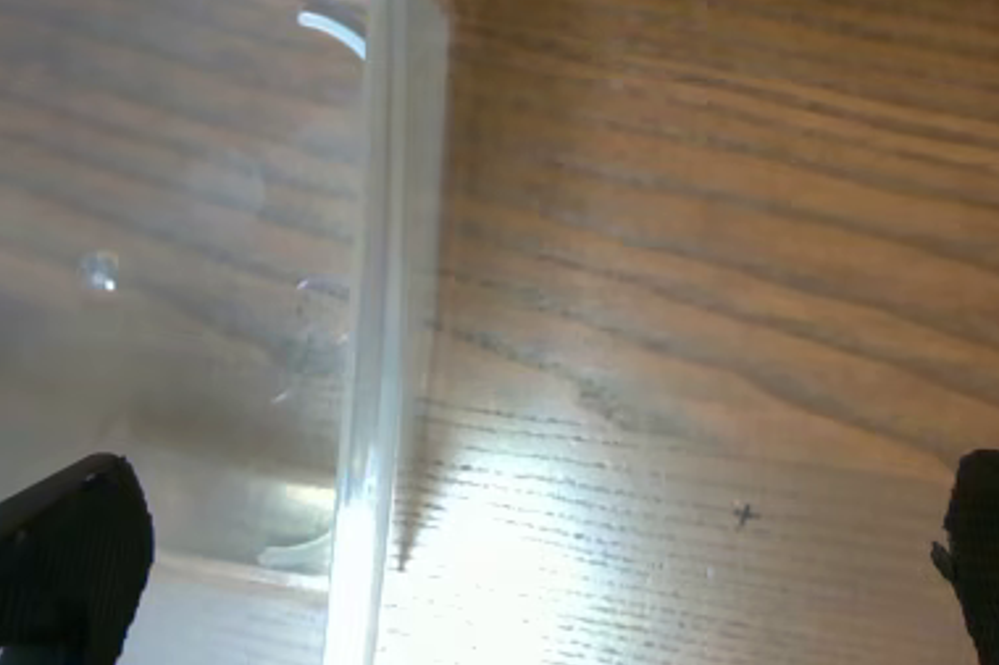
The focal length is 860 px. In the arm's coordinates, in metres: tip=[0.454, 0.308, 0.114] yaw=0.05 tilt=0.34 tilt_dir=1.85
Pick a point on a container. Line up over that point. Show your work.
Container: pixel (74, 22)
Going straight down, the gripper lands at: (571, 303)
Offset right in the picture ≈ -0.129 m
Offset up in the picture ≈ 0.071 m
Picture right, in the arm's axes = (cos(yaw), sin(yaw)) = (cos(0.05), sin(0.05)) = (0.999, 0.050)
Picture up, in the arm's axes = (-sin(yaw), cos(yaw)) = (-0.050, 0.999)
Move = offset right × picture right + offset up × picture up = -0.129 × (0.999, 0.050) + 0.071 × (-0.050, 0.999) = (-0.132, 0.064) m
New position = tip + move = (0.454, 0.308) + (-0.132, 0.064) = (0.322, 0.372) m
Length of the move = √((-0.132)² + 0.064²) = 0.147 m
Lined up to begin with (within 0.02 m)? 0.147 ≥ 0.02, so no
